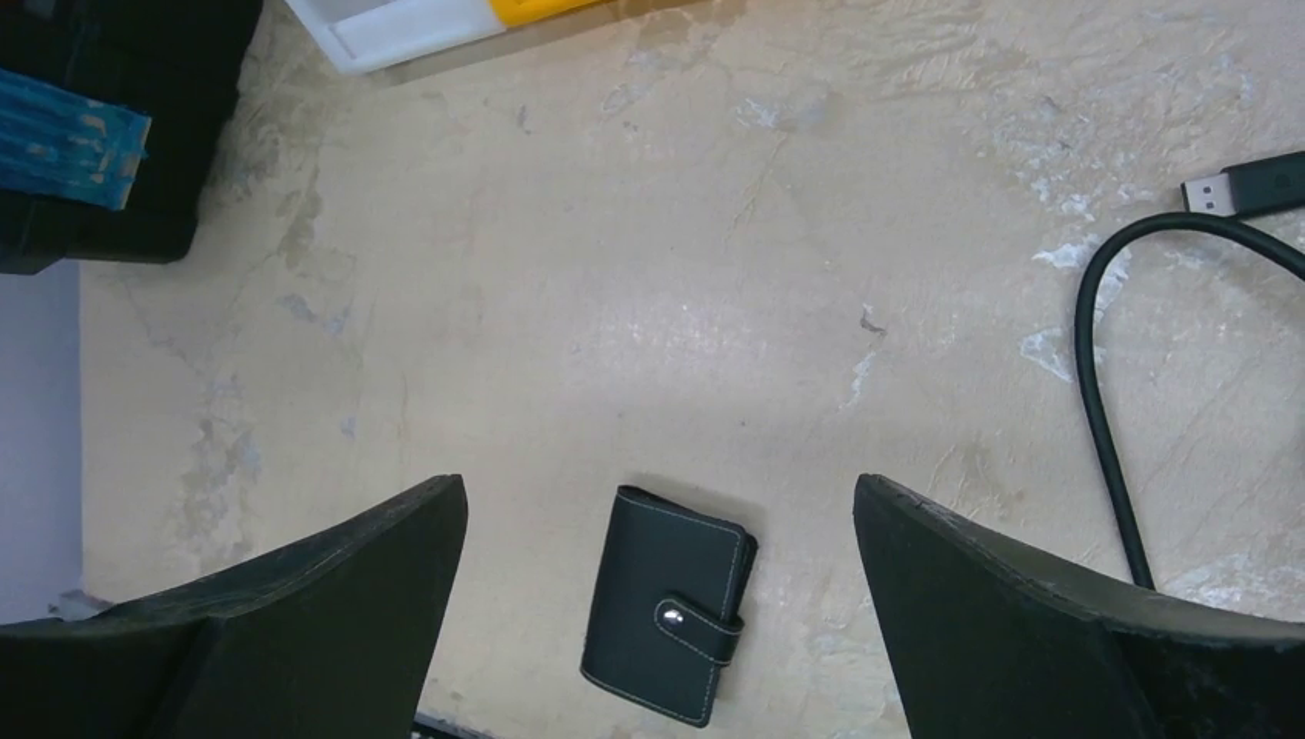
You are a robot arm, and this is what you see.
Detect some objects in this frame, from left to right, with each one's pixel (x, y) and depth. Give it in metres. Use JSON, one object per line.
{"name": "black leather wallet", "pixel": [671, 581], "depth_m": 0.330}
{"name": "black USB cable", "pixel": [1214, 205], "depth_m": 0.241}

